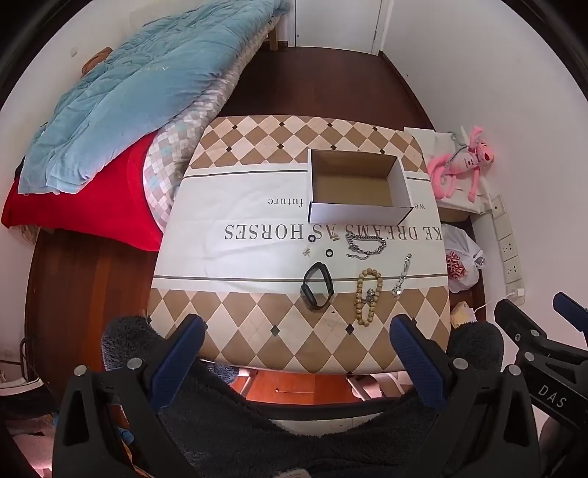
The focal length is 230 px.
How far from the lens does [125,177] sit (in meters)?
0.415

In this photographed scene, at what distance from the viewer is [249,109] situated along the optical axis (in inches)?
46.62

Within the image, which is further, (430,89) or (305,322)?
(430,89)

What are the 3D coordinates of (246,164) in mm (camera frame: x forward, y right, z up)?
(459, -107, 185)

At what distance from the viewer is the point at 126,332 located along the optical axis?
28.5 centimetres

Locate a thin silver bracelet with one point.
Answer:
[402, 274]

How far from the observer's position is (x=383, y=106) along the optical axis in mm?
1230

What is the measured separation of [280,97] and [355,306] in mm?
1402

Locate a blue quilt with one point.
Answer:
(140, 85)

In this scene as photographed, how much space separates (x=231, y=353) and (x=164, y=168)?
436 mm

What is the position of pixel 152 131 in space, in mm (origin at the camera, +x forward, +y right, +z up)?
(441, -374, 308)

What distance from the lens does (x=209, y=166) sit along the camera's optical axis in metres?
0.459

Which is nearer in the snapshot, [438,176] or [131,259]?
[438,176]

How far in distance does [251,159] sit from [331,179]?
180 millimetres

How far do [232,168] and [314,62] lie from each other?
178.7 centimetres

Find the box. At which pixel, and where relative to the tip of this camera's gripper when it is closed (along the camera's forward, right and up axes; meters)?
[355, 184], offset (0.309, 0.123, 0.169)

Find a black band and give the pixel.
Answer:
(317, 287)

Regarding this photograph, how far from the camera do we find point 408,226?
0.411 metres

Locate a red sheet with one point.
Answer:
(92, 206)

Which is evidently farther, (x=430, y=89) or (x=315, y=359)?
(x=430, y=89)

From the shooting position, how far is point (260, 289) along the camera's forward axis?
1.209 ft

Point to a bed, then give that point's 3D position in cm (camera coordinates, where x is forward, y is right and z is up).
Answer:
(158, 173), at (44.1, -32.4, 18.1)

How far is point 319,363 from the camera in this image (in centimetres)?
32.7
